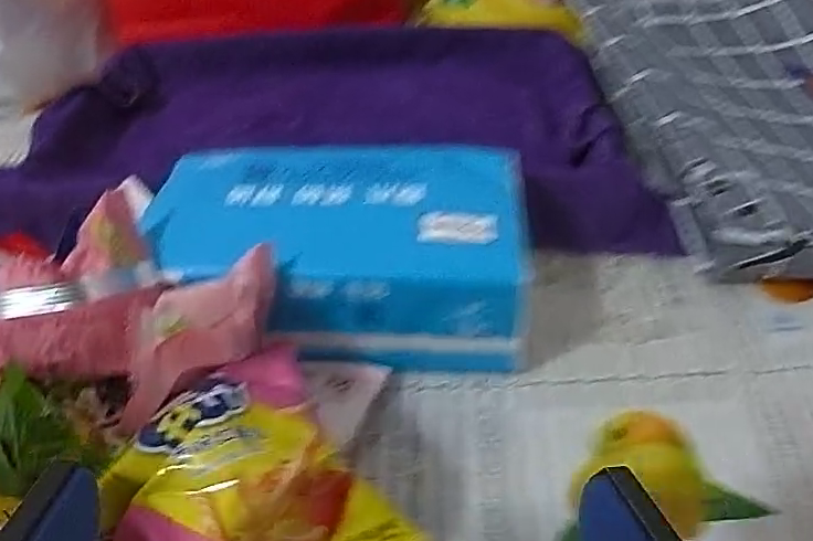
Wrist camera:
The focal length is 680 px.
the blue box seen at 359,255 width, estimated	9 centimeters
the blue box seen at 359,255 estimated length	14 centimeters
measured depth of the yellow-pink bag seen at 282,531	18 centimeters
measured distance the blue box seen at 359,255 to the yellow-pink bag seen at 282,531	10 centimeters
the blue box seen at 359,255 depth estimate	24 centimeters
